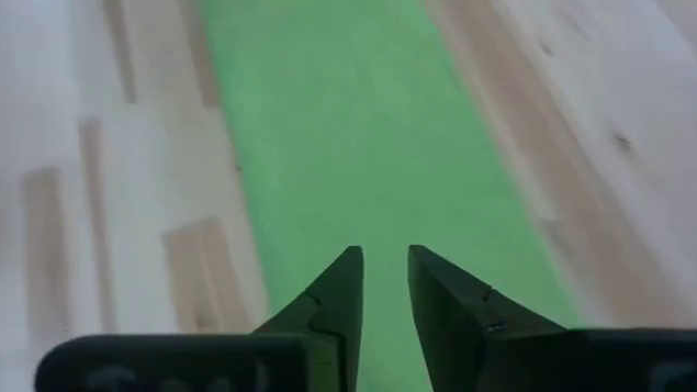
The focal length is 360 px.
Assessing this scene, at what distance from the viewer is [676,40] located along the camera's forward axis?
0.230 meters

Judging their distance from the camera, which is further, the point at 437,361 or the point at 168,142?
the point at 168,142

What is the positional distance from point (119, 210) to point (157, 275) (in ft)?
0.170

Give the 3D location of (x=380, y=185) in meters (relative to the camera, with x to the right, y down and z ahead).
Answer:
(0.019, -0.007, 0.215)

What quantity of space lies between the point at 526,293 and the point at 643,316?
5.9 cm

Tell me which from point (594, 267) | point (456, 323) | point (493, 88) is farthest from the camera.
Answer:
point (493, 88)

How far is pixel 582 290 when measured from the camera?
0.615ft

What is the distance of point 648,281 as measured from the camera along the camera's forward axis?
7.33 inches

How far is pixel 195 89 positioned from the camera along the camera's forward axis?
249 mm

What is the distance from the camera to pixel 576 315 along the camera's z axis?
0.604 ft

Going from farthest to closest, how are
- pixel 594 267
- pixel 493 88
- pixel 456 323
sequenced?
pixel 493 88 → pixel 594 267 → pixel 456 323

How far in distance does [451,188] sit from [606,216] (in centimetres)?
8.7

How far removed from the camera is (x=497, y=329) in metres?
0.060

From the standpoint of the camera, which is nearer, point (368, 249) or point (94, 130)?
point (368, 249)

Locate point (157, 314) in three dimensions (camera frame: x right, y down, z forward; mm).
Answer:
(-109, 68, 202)

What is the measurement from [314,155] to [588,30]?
20.2cm

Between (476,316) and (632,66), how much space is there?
0.816ft

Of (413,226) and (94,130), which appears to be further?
(94,130)

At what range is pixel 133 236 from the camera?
0.218 meters

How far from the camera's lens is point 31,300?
0.212 metres

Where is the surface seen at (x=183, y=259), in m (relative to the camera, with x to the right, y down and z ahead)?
(-0.097, 0.038, 0.211)

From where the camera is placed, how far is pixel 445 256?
19.9cm

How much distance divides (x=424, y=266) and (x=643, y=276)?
0.169 m
